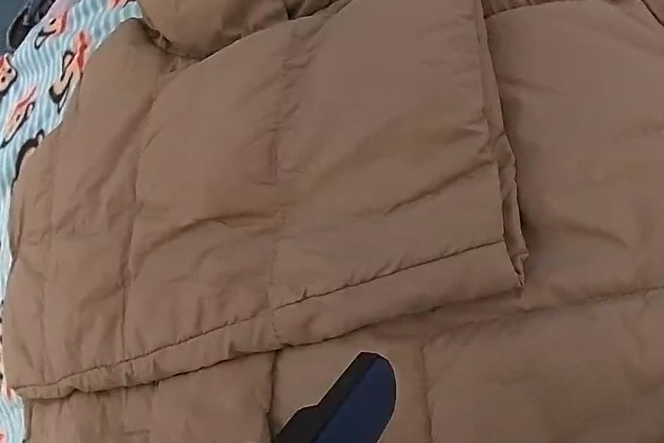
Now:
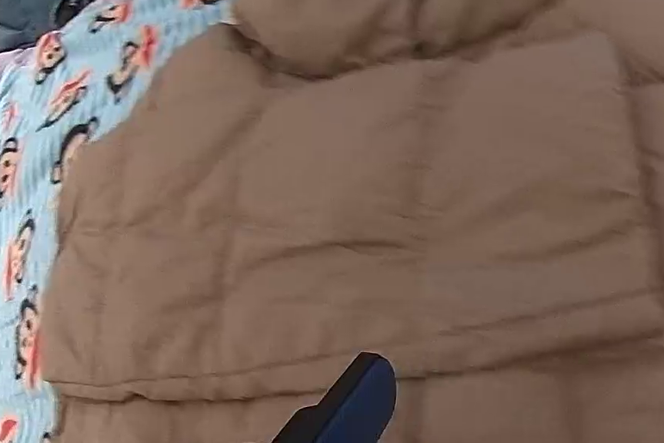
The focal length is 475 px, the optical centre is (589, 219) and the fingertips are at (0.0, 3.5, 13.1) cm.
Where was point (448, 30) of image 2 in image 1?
out of view
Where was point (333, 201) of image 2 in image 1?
[206, 177]
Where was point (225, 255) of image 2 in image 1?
[128, 244]
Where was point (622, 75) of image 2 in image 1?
[478, 1]
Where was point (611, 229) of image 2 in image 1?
[458, 173]
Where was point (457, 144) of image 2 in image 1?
[312, 101]
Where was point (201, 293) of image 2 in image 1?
[112, 283]
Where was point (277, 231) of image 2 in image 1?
[164, 214]
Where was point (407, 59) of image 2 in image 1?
[278, 22]
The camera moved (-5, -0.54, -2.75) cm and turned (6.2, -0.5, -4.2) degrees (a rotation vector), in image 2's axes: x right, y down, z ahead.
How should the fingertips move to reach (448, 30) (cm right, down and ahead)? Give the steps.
Match in image 1: out of view, so can't triangulate
Estimated depth ≈ 22.0 cm
Right of the camera ≈ -7.2 cm
Down from the camera ≈ -9.6 cm
From the fingertips = (right, down, depth) − fingertips = (-7.2, -9.6, 22.0) − (0.0, 3.5, 13.1) = (-7.2, -13.1, 8.9) cm
Is that point where the fingertips would close? no
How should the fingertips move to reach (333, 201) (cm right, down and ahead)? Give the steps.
Match in image 1: (206, 177)
Lens distortion: too large to triangulate
Estimated depth ≈ 18.4 cm
Right of the camera ≈ -11.1 cm
Down from the camera ≈ -0.8 cm
From the fingertips = (right, down, depth) − fingertips = (-11.1, -0.8, 18.4) − (0.0, 3.5, 13.1) = (-11.1, -4.3, 5.3) cm
Is that point where the fingertips would close? no
